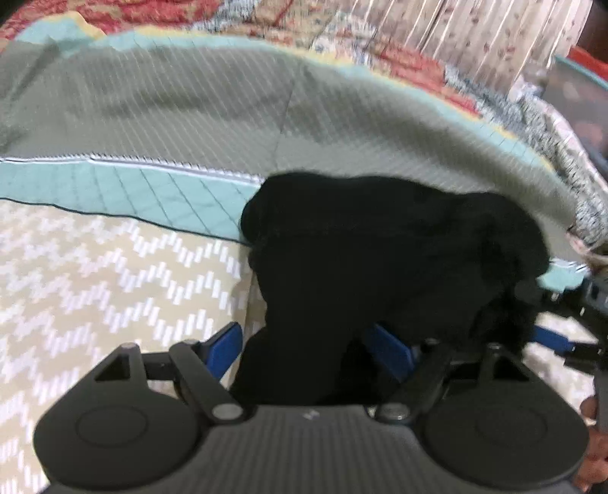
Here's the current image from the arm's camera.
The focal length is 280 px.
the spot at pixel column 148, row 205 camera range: 225 millimetres
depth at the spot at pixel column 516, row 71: 773 millimetres
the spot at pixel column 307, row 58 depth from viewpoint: 328 millimetres
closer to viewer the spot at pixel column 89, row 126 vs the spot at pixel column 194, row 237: The spot at pixel column 194, row 237
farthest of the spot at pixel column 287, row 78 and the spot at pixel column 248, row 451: The spot at pixel column 287, row 78
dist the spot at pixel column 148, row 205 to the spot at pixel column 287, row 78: 249 millimetres
